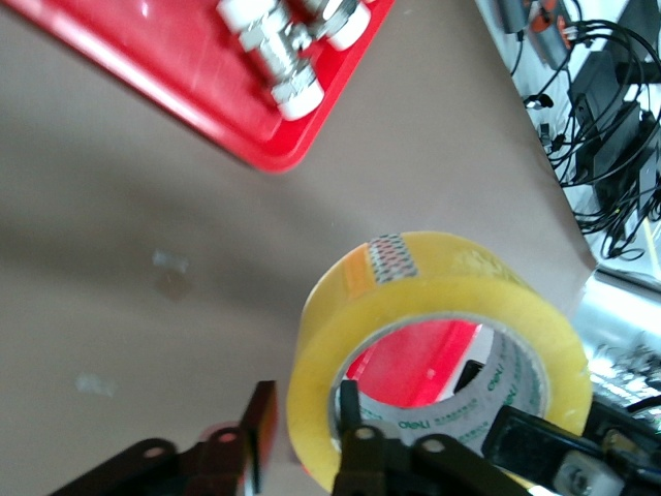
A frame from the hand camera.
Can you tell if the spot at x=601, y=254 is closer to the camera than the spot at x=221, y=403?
no

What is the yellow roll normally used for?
Sealing boxes and packages

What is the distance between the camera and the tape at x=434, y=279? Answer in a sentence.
Relative to the camera, the tape at x=434, y=279 sits at a depth of 11.5 cm.

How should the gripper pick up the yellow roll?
Grip the ring wall firmly, without crushing it

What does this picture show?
A wrist camera view of black gripper fingers near a roll of yellow tape on a tan surface, with a red tray holding metal fittings and a tangle of black cables in the background.

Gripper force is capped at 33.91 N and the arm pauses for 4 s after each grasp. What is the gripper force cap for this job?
The gripper force is capped at 33.91 N.

